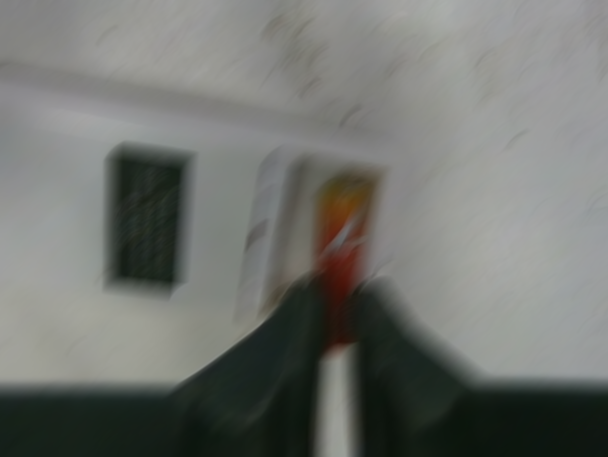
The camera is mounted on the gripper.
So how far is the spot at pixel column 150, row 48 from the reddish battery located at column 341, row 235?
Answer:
6.4 cm
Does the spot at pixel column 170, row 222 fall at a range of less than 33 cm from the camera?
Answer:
Yes
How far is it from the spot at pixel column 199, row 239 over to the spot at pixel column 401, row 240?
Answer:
5.7 cm
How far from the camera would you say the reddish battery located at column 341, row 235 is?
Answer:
13.9 cm
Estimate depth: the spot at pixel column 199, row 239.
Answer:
14.1 cm
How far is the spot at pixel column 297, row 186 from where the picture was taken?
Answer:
15.1 cm
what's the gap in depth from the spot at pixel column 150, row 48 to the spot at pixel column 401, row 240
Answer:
2.2 cm
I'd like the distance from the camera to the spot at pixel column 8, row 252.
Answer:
14.4 cm
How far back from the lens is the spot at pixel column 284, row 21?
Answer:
13.4 cm
